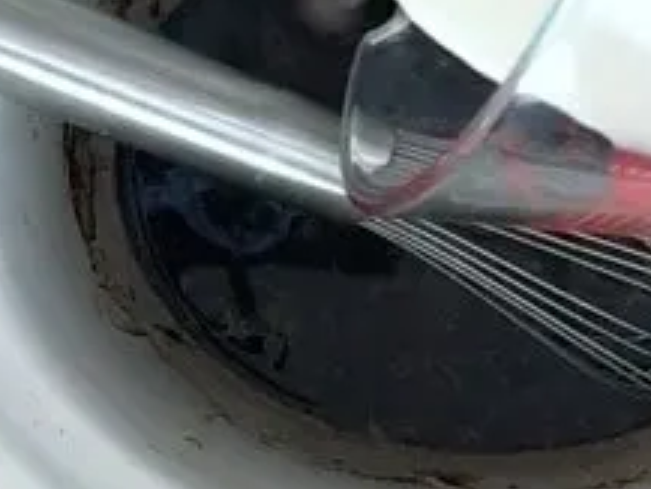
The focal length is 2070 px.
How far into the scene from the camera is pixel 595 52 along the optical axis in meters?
0.40

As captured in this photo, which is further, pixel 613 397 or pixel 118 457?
pixel 613 397

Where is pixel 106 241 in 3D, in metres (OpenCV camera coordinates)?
(-0.06, 0.00, 0.54)

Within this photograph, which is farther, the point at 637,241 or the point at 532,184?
the point at 637,241

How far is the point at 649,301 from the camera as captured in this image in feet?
1.79

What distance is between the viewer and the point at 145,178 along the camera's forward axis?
556 millimetres

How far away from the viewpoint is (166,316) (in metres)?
0.54

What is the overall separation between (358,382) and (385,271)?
0.03 m

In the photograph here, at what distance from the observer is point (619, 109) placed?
413mm

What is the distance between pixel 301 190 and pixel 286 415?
72 millimetres

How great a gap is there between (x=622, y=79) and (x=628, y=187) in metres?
0.04

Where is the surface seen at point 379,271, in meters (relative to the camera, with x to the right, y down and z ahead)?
(0.01, 0.01, 0.55)

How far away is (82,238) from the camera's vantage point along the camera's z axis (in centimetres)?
53

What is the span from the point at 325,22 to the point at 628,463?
141mm

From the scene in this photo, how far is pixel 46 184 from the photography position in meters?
0.51

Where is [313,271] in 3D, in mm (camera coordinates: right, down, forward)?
(-3, 7, 552)

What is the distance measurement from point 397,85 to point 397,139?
0.01 meters

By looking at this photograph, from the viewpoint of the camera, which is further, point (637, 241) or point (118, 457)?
point (637, 241)

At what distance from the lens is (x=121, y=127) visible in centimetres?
46

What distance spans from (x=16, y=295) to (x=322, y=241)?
0.11 m

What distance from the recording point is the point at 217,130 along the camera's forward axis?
46 cm
